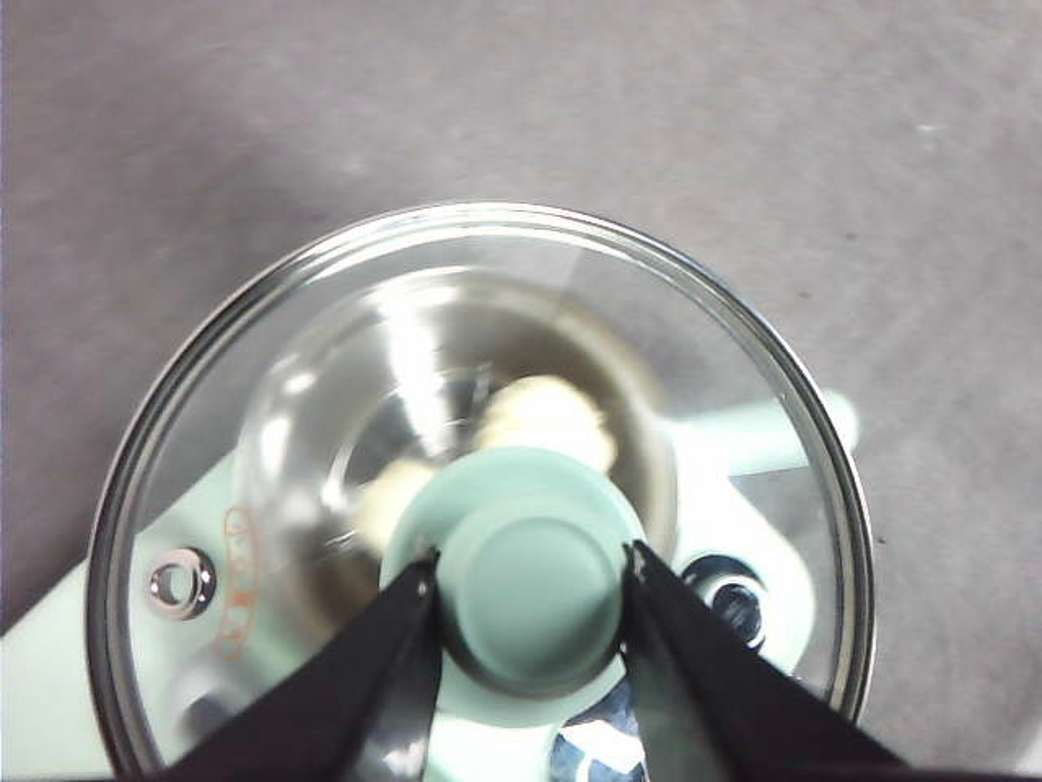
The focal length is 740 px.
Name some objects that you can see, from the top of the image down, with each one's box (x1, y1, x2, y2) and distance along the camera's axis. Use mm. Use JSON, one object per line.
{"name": "stainless steel bowl", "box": [234, 267, 676, 639], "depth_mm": 184}
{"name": "white egg", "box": [474, 376, 617, 472], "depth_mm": 190}
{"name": "white egg", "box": [352, 458, 435, 554], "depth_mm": 189}

